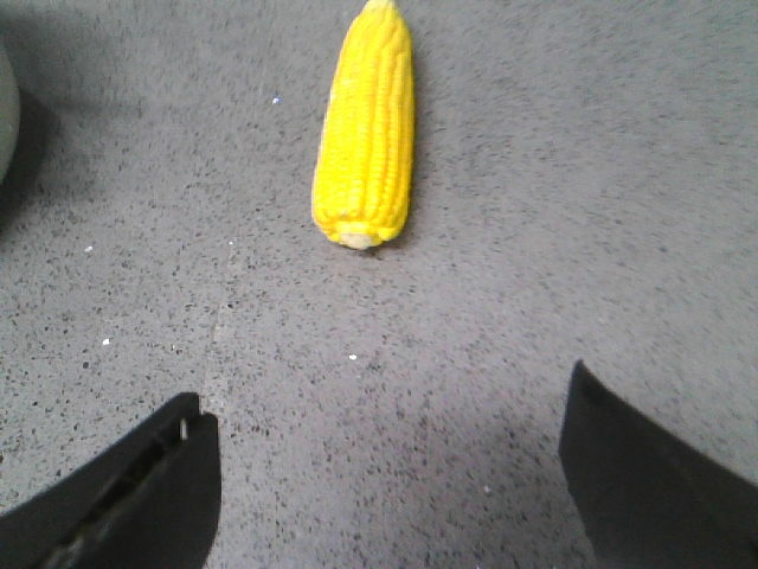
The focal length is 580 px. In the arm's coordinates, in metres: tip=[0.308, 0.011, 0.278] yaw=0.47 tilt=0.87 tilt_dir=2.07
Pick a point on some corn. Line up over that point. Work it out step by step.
Corn: at (361, 178)
Going straight down, the gripper lands at: (402, 526)
Error right in the image ~ -0.015 m
Error up in the image ~ 0.157 m
Image right, in the arm's axes = (cos(yaw), sin(yaw)) = (cos(0.47), sin(0.47)) = (0.892, 0.453)
Image up, in the arm's axes = (-sin(yaw), cos(yaw)) = (-0.453, 0.892)
Move = error right * image right + error up * image up = -0.015 * (0.892, 0.453) + 0.157 * (-0.453, 0.892) = (-0.085, 0.133) m
New position = tip + move = (0.308, 0.011) + (-0.085, 0.133) = (0.223, 0.144) m
Length of the move = sqrt((-0.085)**2 + 0.133**2) = 0.158 m
Lined up already (within 0.02 m)? 0.158 >= 0.02, so no
